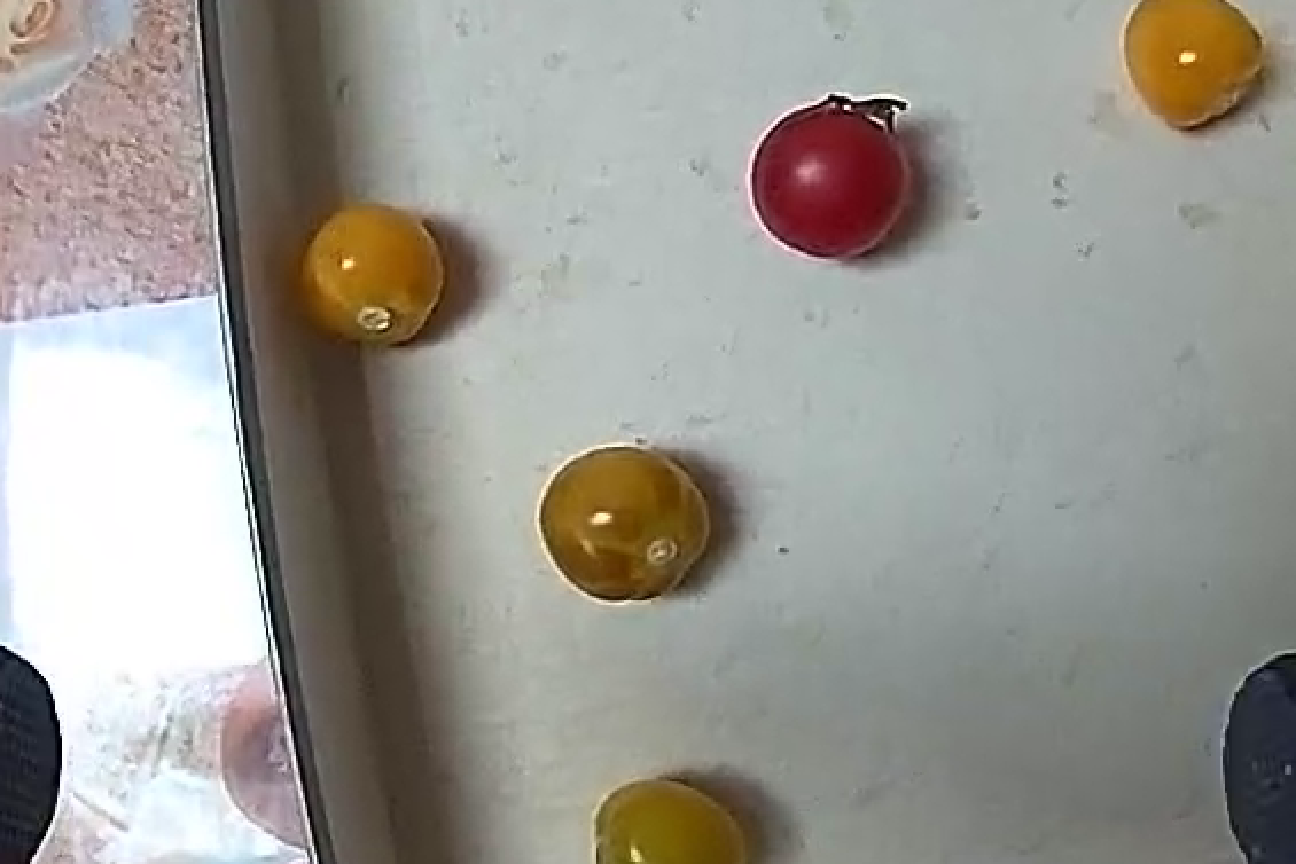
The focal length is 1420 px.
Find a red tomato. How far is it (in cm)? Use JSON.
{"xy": [833, 168], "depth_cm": 20.5}
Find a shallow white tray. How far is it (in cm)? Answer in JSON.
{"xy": [1088, 448], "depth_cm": 21.4}
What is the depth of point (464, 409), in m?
0.223
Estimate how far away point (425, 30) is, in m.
0.236
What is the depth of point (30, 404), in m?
0.234
